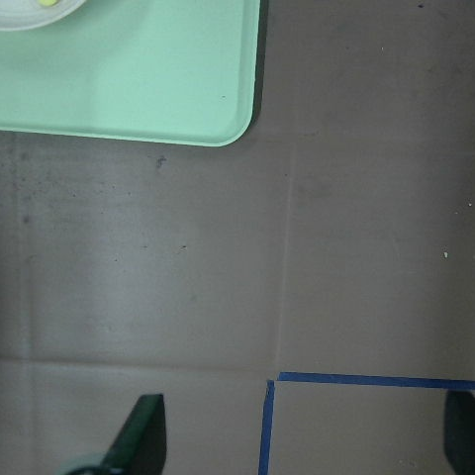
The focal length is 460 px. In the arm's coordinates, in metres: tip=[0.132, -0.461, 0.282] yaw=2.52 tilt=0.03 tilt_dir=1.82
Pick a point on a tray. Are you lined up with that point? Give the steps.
Tray: pixel (142, 69)
Where the gripper would land: (276, 262)
Error right in the picture ≈ -0.115 m
Error up in the picture ≈ 0.177 m
Picture right, in the arm's axes = (cos(yaw), sin(yaw)) = (cos(2.52), sin(2.52)) = (-0.813, 0.582)
Picture up, in the arm's axes = (-sin(yaw), cos(yaw)) = (-0.582, -0.813)
Move = error right × picture right + error up × picture up = -0.115 × (-0.813, 0.582) + 0.177 × (-0.582, -0.813) = (-0.010, -0.211) m
New position = tip + move = (0.132, -0.461) + (-0.010, -0.211) = (0.122, -0.672) m
Distance to move = √((-0.010)² + (-0.211)²) = 0.211 m
Lined up (within 0.02 m)? 0.211 ≥ 0.02, so no
